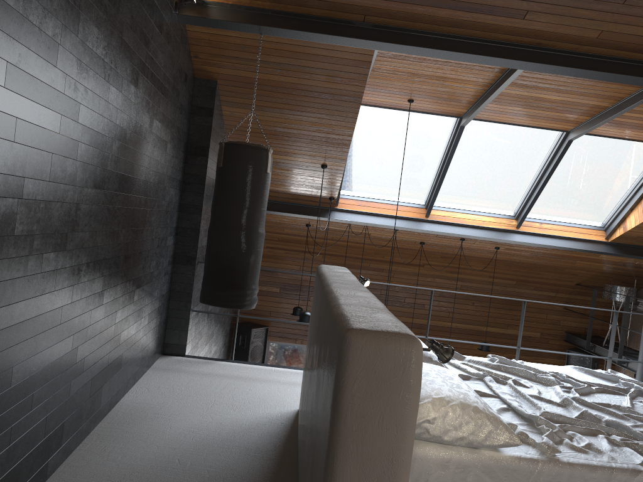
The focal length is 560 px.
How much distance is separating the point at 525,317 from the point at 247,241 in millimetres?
7451

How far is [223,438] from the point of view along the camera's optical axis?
3476 mm

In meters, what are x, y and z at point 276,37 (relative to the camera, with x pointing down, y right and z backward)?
(-1.67, -0.37, -4.60)

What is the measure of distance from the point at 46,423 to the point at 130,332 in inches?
54.1

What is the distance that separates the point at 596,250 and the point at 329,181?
3974mm

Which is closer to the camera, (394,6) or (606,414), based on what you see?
(606,414)

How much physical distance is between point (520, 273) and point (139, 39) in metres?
7.93

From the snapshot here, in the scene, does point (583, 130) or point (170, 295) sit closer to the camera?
point (170, 295)

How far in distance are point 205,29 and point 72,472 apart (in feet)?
11.2

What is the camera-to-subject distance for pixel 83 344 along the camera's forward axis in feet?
9.87

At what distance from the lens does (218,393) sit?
433 cm

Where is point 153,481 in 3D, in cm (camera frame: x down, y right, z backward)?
(123, -85, -283)

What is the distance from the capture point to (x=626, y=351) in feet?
29.5

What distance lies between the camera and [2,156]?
6.33 ft

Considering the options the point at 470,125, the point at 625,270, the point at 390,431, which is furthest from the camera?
the point at 625,270

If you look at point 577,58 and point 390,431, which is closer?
point 390,431

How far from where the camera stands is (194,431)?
3.53 meters

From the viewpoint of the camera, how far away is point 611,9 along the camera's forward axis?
13.0ft

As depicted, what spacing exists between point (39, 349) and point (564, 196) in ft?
23.0

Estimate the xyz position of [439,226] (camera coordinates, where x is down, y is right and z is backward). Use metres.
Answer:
(-0.18, 1.67, -7.84)

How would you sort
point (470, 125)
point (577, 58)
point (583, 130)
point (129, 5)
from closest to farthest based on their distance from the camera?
point (129, 5), point (577, 58), point (583, 130), point (470, 125)

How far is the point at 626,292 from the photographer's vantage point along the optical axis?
29.2 ft

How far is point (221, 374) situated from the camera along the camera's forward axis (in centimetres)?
485
